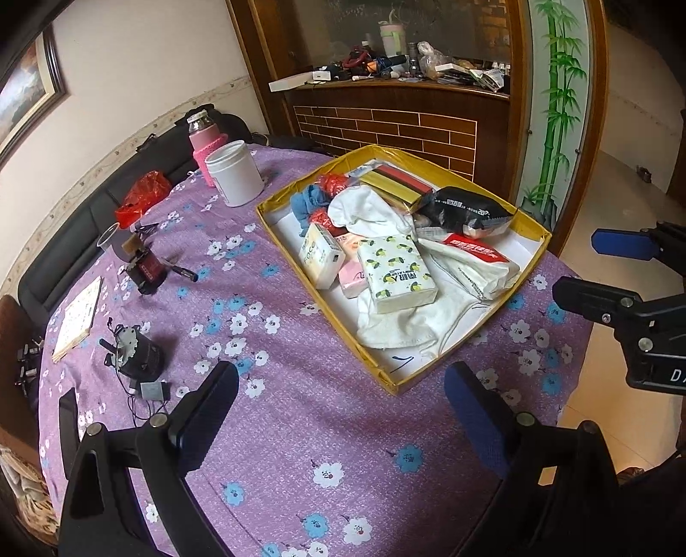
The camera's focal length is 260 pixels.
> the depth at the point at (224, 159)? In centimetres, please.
38.2 cm
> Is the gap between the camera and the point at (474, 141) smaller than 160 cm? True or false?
True
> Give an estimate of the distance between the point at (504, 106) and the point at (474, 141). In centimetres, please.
18.0 cm
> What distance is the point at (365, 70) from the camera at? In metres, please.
0.791 m
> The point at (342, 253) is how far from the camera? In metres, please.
0.263 m
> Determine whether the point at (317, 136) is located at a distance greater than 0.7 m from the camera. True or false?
True
